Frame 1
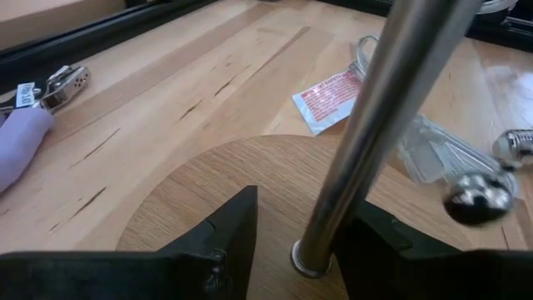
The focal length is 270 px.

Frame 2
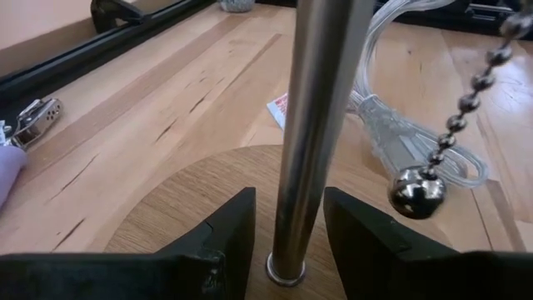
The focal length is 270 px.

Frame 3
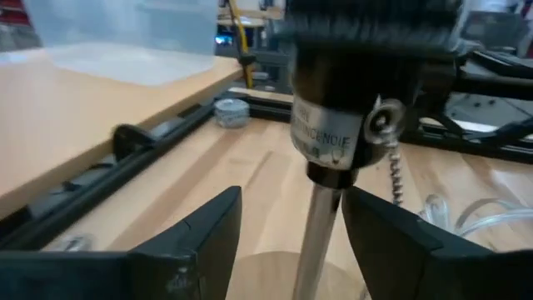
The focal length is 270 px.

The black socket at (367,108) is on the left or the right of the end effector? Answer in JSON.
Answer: {"estimate": "right"}
